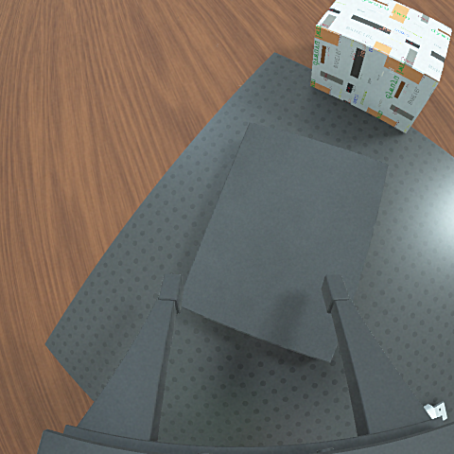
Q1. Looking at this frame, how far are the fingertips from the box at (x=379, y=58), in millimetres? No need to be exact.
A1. 152 millimetres

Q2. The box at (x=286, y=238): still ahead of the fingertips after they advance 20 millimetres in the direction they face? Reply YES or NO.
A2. YES

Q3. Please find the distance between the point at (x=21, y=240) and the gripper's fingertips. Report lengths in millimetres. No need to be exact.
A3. 219 millimetres

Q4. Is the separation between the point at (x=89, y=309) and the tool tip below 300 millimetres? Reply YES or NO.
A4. YES

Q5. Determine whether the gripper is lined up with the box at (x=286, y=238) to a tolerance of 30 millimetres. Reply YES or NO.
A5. YES

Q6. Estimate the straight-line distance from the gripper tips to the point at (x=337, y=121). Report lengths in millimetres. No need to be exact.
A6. 139 millimetres

